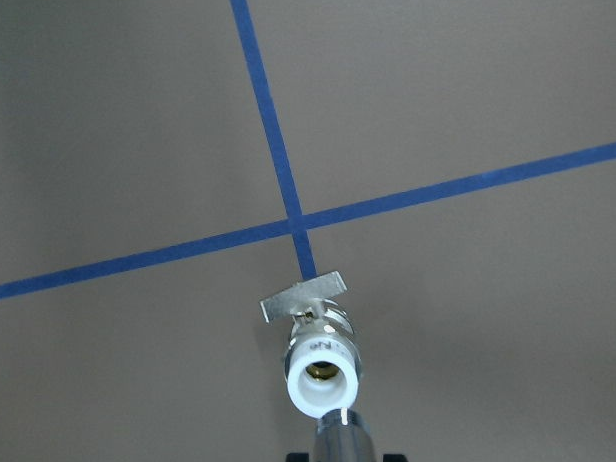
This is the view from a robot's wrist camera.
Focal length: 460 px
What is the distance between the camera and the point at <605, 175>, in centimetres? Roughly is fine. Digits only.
29
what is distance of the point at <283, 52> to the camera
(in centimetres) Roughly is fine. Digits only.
29
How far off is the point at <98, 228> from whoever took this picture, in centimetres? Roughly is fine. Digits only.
31
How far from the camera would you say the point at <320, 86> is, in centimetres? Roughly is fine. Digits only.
29
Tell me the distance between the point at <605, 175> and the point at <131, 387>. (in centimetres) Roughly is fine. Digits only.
34
